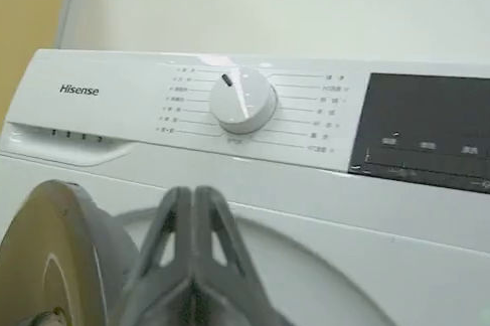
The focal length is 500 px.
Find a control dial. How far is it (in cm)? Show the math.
Position in the image: (243, 100)
Endpoints: (218, 124), (266, 76)
Span in pixels = sqrt((266 - 218)^2 + (124 - 76)^2) = 68 px
True span: about 6.2 cm
Depth = focal length * true span / span in pixels = 500 * 6.2 / 68 = 45.6 cm
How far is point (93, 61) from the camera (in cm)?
55.3
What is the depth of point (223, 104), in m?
0.450
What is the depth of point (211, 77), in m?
0.483
